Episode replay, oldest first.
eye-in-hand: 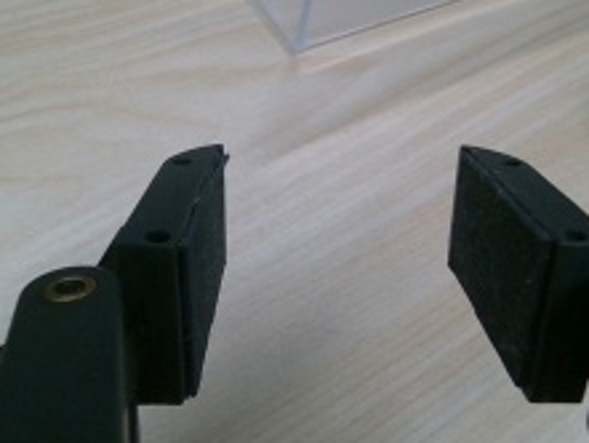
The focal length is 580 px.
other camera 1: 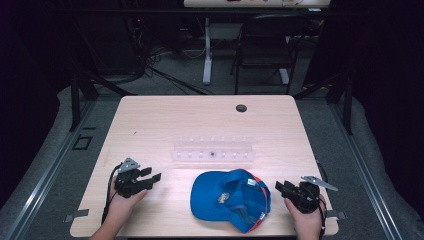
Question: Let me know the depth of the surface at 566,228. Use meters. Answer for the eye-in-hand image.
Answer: 0.079

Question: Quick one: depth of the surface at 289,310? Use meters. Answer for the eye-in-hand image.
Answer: 0.142

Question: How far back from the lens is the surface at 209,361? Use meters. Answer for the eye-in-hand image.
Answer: 0.133

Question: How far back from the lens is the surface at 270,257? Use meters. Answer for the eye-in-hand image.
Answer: 0.149

